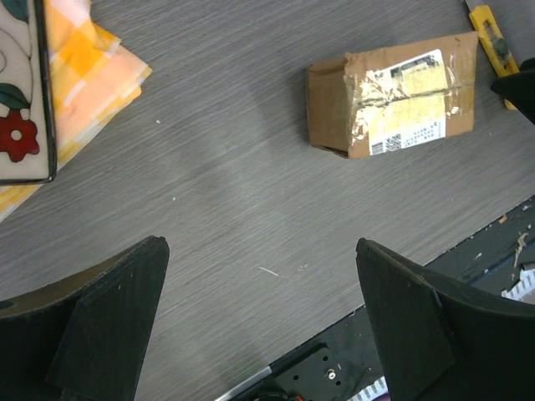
Input: Which side edge of the frame is the orange-and-yellow checked cloth at [79, 70] closest to: left or right?
Output: left
Input: As a diptych made by cutting this image in two, which panel omits the part of the orange-and-yellow checked cloth at [79, 70], right or left?
Output: right
